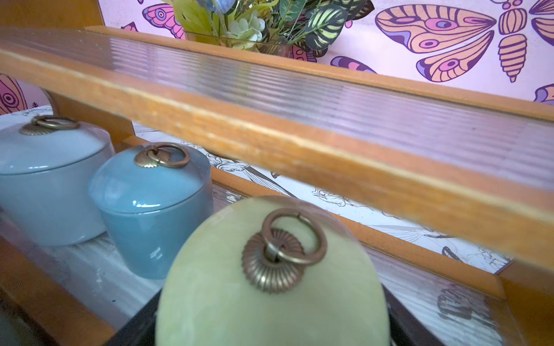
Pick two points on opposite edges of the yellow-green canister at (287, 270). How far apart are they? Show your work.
Actual size ≈ 7.8 cm
Edge pixels: (169, 270), (375, 270)
Size in the image = 375 - 169 = 206 px
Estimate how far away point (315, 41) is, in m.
0.283
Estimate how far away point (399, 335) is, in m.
0.064
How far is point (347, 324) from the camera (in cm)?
6.0
